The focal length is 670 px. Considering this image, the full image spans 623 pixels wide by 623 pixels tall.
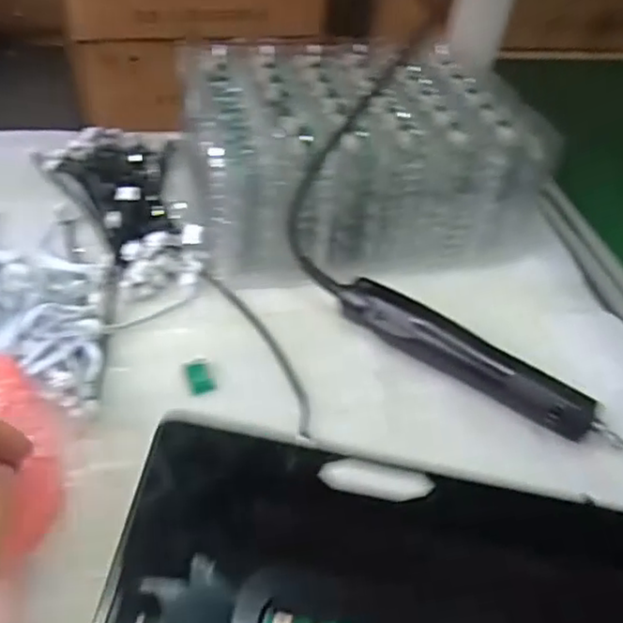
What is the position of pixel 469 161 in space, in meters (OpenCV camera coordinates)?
(0.129, -0.122, 0.546)

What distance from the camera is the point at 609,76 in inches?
56.17

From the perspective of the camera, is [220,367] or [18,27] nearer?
[220,367]

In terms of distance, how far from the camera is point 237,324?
50.5cm

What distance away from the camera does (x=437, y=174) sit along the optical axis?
0.552 m

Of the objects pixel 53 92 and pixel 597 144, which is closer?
pixel 597 144

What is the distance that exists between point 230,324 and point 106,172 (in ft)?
0.732

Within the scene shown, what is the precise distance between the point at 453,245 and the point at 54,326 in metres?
0.338

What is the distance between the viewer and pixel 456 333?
0.494m

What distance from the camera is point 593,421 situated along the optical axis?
463mm

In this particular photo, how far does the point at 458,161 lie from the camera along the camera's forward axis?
54.7 cm

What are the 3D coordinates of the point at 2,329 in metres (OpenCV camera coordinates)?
(-0.211, 0.012, 0.455)

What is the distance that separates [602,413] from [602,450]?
2.6 cm

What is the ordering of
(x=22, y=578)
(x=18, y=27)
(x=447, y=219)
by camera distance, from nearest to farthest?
(x=22, y=578), (x=447, y=219), (x=18, y=27)

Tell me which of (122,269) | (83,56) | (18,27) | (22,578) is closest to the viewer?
(22,578)

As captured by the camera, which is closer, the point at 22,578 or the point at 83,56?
the point at 22,578

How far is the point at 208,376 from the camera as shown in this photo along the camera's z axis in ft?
1.538

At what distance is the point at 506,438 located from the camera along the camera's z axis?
461 mm

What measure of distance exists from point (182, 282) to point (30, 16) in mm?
2073

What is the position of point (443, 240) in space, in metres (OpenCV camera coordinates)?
(0.117, -0.063, 0.594)

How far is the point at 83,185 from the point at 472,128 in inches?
13.61

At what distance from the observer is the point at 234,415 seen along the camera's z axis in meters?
0.452
